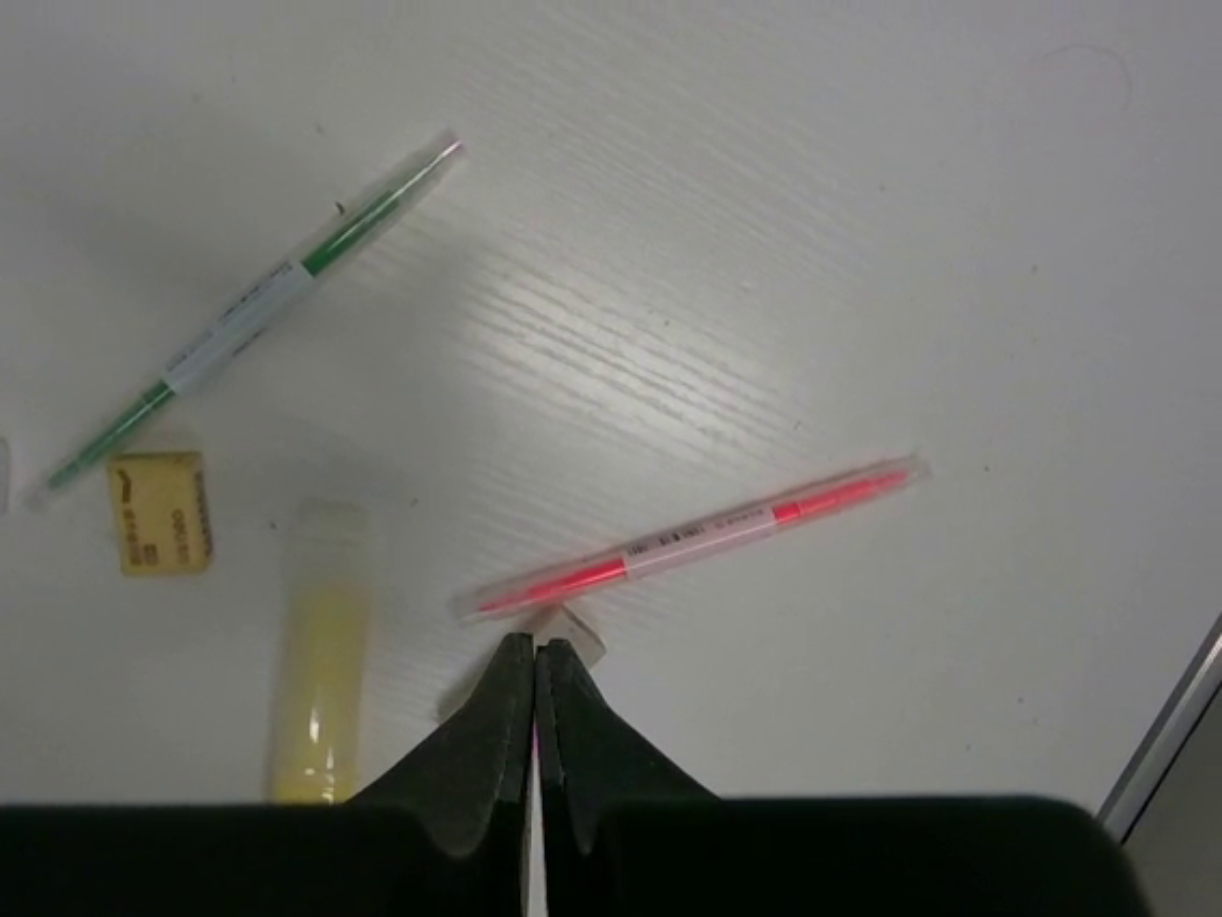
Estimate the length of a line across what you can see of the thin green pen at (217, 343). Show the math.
Real size ≈ 15.3 cm
Opposite edges: (32, 502), (455, 140)
Apparent size = sqrt((455 - 32)^2 + (502 - 140)^2) = 557 px
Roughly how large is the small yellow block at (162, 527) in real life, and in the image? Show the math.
Real size ≈ 3.2 cm
Opposite edges: (153, 456), (168, 573)
Apparent size = sqrt((168 - 153)^2 + (573 - 456)^2) = 118 px
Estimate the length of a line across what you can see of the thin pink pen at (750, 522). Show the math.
Real size ≈ 15.4 cm
Opposite edges: (459, 616), (926, 467)
Apparent size = sqrt((926 - 459)^2 + (616 - 467)^2) = 490 px
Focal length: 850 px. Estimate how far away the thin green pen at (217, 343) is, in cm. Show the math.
Distance from the camera = focal length * real size / apparent size = 850 * 15.3 / 557 = 23.3 cm
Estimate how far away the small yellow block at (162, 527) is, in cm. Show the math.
Distance from the camera = focal length * real size / apparent size = 850 * 3.2 / 118 = 23.1 cm
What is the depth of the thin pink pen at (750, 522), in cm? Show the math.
Distance from the camera = focal length * real size / apparent size = 850 * 15.4 / 490 = 26.7 cm
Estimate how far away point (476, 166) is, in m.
0.227
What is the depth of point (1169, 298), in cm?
26.6
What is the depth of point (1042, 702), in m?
0.297
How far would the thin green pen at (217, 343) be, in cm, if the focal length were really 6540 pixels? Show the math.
Distance from the camera = focal length * real size / apparent size = 6540 * 15.3 / 557 = 179.6 cm
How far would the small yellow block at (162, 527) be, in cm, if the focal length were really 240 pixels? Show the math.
Distance from the camera = focal length * real size / apparent size = 240 * 3.2 / 118 = 6.5 cm
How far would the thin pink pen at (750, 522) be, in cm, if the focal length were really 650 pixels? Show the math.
Distance from the camera = focal length * real size / apparent size = 650 * 15.4 / 490 = 20.4 cm
